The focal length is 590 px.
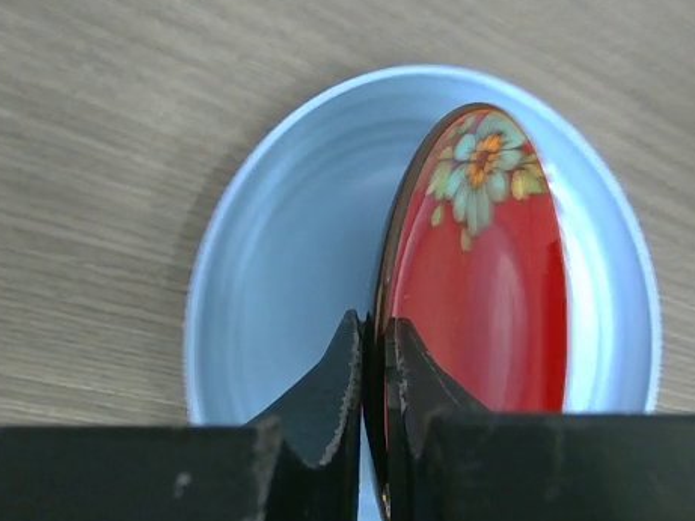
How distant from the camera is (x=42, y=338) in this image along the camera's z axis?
7.43 inches

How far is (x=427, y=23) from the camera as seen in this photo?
251mm

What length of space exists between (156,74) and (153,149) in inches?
1.05

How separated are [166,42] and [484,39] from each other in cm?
13.7

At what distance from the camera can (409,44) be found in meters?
0.25

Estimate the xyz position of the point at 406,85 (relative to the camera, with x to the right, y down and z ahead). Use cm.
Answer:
(2.2, -6.4, 21.4)

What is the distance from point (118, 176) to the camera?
20.1cm

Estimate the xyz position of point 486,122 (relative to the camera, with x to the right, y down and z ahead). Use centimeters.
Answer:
(4.4, -4.4, 18.4)

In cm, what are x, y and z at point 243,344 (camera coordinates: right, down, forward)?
(-3.5, 2.9, 20.7)

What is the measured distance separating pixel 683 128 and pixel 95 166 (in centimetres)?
29.0

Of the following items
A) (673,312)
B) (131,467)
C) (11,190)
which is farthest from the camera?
(673,312)

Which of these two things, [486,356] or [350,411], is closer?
[350,411]

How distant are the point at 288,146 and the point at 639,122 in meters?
0.20

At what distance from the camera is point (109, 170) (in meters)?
0.20

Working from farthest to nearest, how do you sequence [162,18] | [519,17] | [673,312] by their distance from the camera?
[673,312] → [519,17] → [162,18]

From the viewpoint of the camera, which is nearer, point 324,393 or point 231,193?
point 324,393

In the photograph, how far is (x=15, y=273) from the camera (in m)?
0.19

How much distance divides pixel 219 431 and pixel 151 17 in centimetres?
20.6

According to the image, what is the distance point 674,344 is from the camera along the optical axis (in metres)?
0.29

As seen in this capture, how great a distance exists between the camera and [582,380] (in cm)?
25.3

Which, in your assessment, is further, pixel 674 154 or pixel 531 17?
pixel 674 154

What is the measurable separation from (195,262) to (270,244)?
0.086 ft

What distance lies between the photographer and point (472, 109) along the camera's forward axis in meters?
0.18
